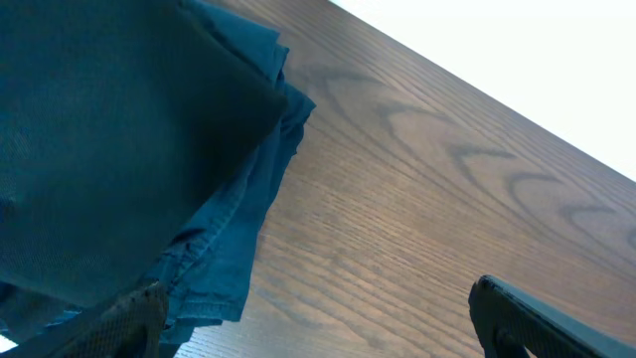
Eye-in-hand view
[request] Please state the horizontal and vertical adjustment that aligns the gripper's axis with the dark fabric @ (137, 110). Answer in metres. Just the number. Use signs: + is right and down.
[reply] -0.103, -0.027
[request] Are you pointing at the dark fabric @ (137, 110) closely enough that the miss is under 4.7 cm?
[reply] Nope
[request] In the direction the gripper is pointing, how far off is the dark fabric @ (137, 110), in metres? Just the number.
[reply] 0.109
